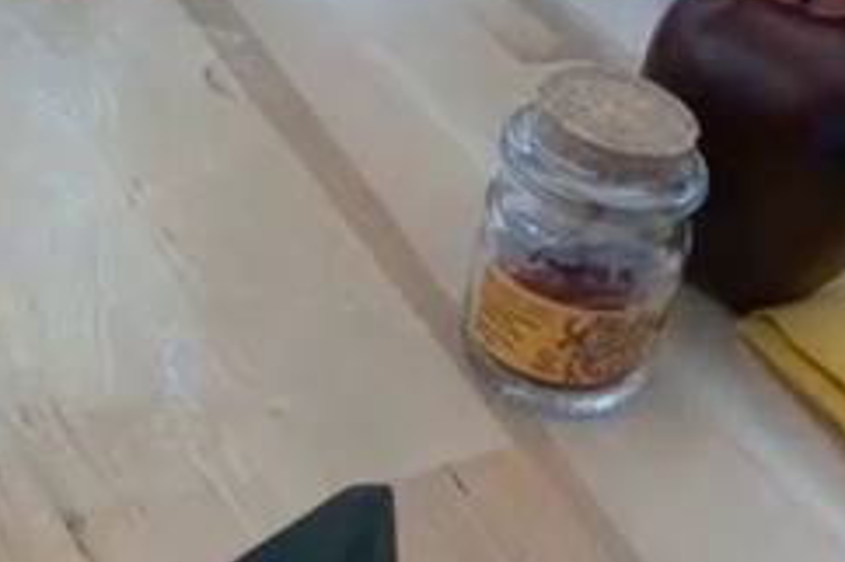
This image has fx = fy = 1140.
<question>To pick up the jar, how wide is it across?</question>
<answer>Approximately 4 cm.</answer>
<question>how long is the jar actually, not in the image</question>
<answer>I make the jar about 7 cm.</answer>
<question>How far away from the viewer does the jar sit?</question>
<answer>Looks like 21 cm.</answer>
